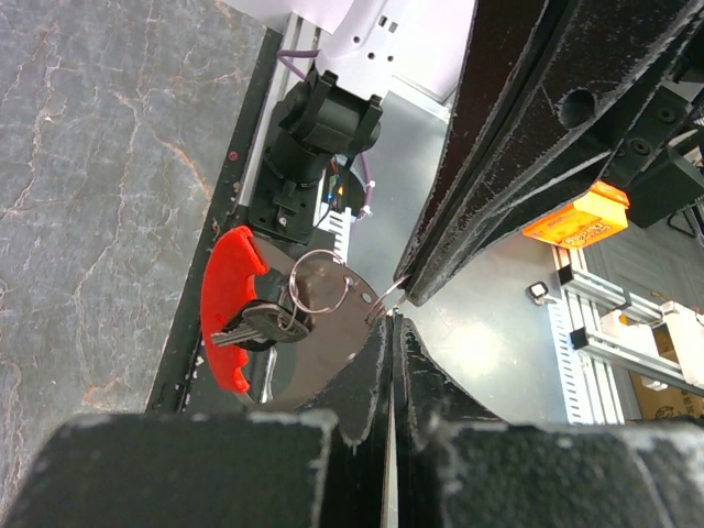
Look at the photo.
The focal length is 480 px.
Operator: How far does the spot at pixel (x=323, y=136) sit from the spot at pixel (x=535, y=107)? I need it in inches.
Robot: roughly 14.4in
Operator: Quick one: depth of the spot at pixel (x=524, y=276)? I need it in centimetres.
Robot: About 69.4cm from the camera.
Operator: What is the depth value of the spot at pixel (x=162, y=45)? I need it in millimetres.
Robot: Its depth is about 561mm.
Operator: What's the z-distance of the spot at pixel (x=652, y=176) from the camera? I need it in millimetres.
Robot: 2664mm, roughly.
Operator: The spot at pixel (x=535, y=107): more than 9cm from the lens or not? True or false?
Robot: true
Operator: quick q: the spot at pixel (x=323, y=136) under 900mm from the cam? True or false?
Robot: true
